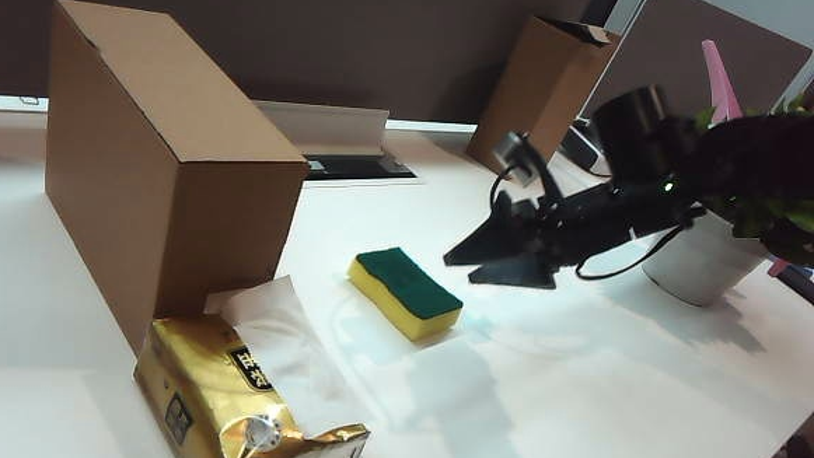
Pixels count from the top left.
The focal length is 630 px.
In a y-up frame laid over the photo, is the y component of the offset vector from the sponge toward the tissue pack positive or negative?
negative
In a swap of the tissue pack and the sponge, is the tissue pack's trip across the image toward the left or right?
right
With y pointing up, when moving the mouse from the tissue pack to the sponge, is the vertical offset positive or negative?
positive
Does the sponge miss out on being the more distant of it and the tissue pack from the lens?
no
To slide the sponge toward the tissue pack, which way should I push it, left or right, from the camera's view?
left
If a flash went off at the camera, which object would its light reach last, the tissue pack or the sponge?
the sponge
